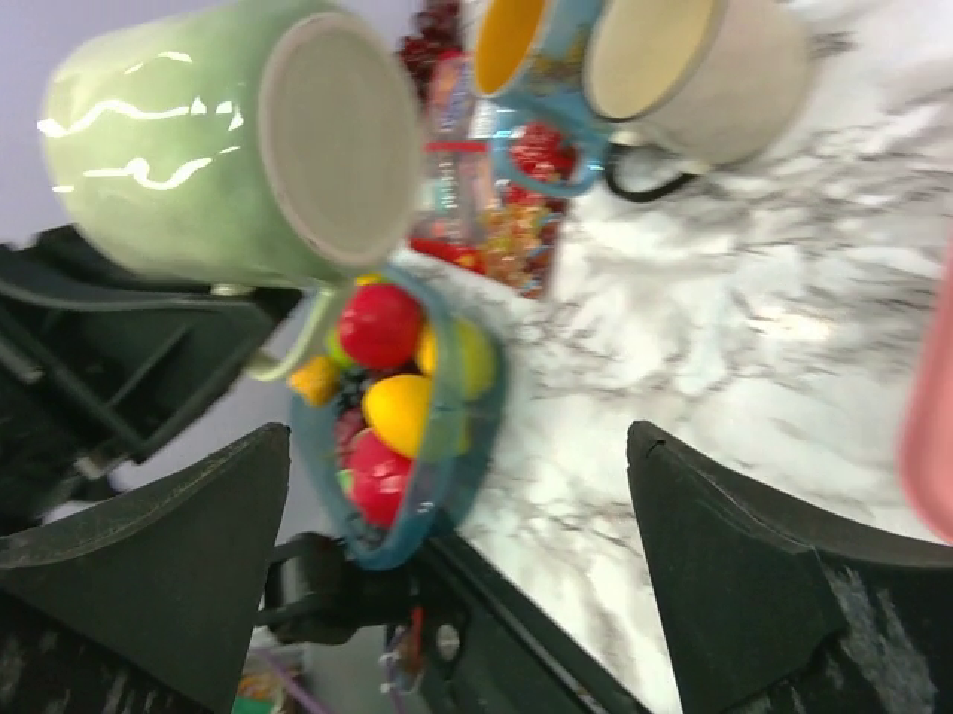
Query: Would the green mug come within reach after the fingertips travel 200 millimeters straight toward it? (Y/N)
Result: Y
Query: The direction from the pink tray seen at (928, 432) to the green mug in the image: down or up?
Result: up
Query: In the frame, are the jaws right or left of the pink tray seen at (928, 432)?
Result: left
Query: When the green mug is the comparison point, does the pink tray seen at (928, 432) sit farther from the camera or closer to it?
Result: farther
